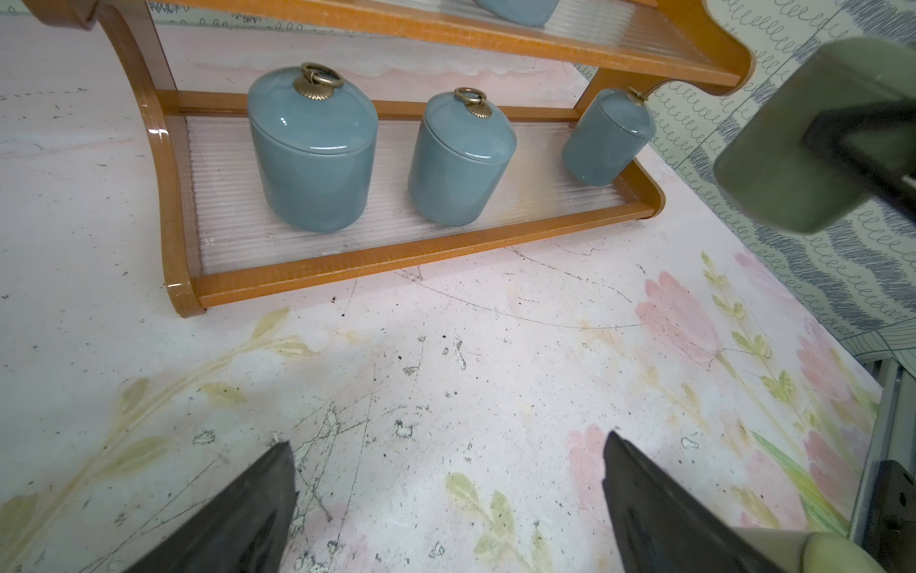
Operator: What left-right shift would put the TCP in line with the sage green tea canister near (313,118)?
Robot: 0.079m left
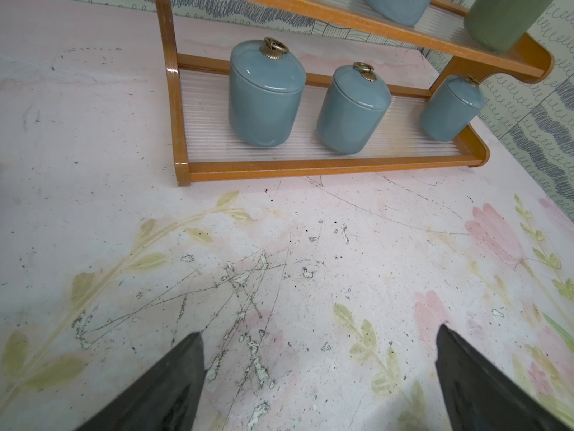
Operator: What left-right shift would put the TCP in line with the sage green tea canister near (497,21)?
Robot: 0.215m right
